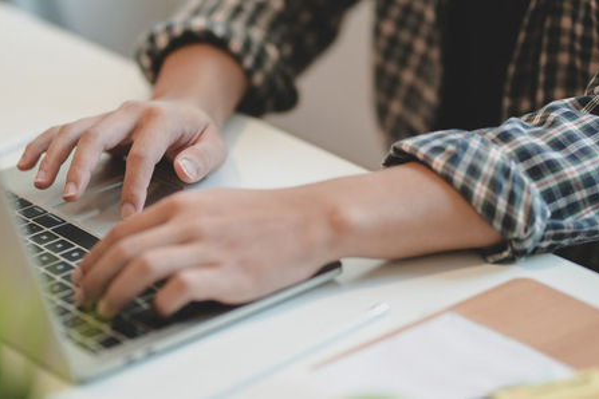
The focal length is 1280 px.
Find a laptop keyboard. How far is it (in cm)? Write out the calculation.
Location: (59, 284)
Edge pixels: (8, 196), (145, 332)
Size in the image = √((145 - 8)² + (332 - 196)²) = 193 px
Physical size ≈ 16.1 cm
Distance from the camera = focal length × physical size / size in the image = 1280 × 16.1 / 193 = 106.8 cm
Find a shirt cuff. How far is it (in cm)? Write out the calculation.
Location: (483, 185)
Edge pixels: (422, 134), (543, 248)
Size in the image = √((543 - 422)² + (248 - 134)²) = 166 px
Physical size ≈ 14.4 cm
Distance from the camera = focal length × physical size / size in the image = 1280 × 14.4 / 166 = 111.0 cm
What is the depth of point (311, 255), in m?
1.077
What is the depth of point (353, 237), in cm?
109.5
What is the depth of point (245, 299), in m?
1.046
